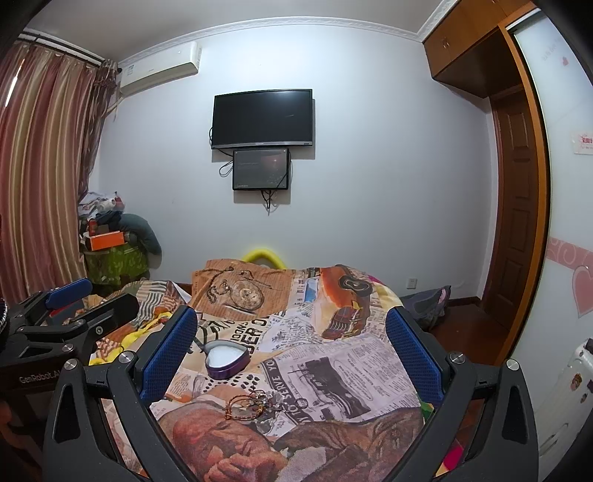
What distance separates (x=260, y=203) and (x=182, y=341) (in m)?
1.60

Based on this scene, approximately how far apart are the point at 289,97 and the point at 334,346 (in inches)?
62.09

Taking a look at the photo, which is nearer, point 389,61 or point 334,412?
point 334,412

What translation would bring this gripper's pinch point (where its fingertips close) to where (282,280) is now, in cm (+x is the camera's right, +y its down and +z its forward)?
(-2.8, 12.3, 88.7)

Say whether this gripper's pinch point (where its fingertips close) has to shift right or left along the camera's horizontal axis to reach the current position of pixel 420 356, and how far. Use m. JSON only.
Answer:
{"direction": "right", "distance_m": 0.054}

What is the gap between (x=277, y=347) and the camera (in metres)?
0.51

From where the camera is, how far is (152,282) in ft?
3.80

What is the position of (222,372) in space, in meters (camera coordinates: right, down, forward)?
(-0.134, 0.254, 0.395)

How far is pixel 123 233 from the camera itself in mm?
1422

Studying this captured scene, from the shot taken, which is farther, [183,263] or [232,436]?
[183,263]

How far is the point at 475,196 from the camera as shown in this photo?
4.903 ft

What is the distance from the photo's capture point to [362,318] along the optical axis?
27.37 inches

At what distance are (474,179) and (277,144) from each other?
5.659 ft

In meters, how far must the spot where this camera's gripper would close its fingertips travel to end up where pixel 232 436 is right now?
0.24

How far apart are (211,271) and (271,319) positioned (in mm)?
370

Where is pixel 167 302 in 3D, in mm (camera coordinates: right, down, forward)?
(-646, 305, 1073)

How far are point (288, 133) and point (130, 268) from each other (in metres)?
1.59

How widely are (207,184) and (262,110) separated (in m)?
0.69

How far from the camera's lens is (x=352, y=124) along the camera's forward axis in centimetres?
147.3

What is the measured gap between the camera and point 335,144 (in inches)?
59.70

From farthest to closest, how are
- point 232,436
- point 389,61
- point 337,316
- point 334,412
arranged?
1. point 389,61
2. point 337,316
3. point 334,412
4. point 232,436

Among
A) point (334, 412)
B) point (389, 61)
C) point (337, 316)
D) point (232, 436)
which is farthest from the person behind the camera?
point (389, 61)

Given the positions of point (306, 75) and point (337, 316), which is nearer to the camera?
point (337, 316)

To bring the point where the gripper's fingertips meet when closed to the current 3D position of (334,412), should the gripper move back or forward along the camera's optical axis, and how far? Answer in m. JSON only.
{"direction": "forward", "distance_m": 0.152}

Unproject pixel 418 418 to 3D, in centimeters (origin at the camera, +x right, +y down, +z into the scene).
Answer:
(21.4, 28.6, 25.2)

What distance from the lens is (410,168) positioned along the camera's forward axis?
1.51 m

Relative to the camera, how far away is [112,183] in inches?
65.80
